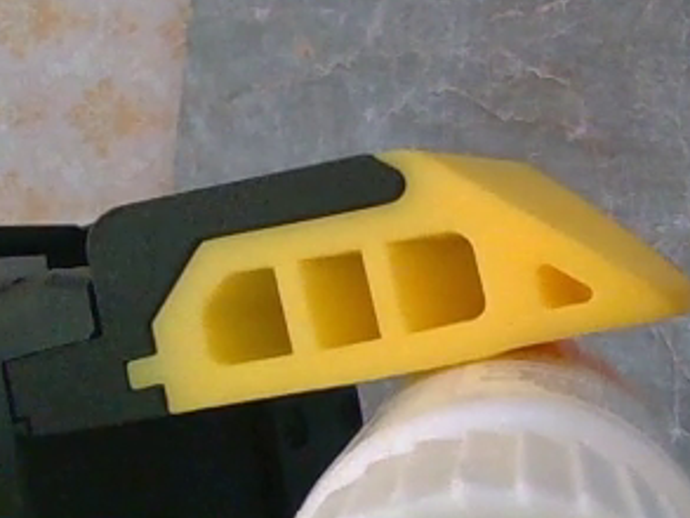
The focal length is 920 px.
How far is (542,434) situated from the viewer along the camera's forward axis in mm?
74

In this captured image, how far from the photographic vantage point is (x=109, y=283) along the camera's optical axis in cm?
11.8

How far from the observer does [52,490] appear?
0.426ft

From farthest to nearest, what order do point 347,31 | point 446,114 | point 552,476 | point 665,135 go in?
point 347,31
point 446,114
point 665,135
point 552,476

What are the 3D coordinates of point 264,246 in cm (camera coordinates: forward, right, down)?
(11.1, -0.9, -0.2)

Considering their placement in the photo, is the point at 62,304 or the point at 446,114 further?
the point at 446,114

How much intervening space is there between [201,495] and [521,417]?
0.083m

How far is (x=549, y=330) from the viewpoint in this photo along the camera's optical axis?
0.333 ft

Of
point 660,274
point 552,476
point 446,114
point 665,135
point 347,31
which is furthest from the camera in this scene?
point 347,31

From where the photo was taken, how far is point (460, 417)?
79 mm

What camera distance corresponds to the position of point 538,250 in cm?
10.2

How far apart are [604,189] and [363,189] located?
9.92 inches

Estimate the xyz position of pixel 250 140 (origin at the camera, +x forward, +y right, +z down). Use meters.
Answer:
(0.600, -0.057, -0.075)

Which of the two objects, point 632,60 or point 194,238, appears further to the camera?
point 632,60

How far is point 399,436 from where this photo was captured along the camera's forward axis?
3.12 inches

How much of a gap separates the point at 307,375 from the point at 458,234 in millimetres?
24

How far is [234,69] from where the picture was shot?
0.615 m

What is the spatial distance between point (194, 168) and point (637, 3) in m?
0.420

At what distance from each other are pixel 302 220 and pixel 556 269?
0.030m

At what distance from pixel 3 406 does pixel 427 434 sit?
70 mm

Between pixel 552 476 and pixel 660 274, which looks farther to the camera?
pixel 660 274

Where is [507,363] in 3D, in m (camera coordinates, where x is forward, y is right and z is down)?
(0.099, 0.018, 0.011)

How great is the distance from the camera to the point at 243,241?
0.368 feet
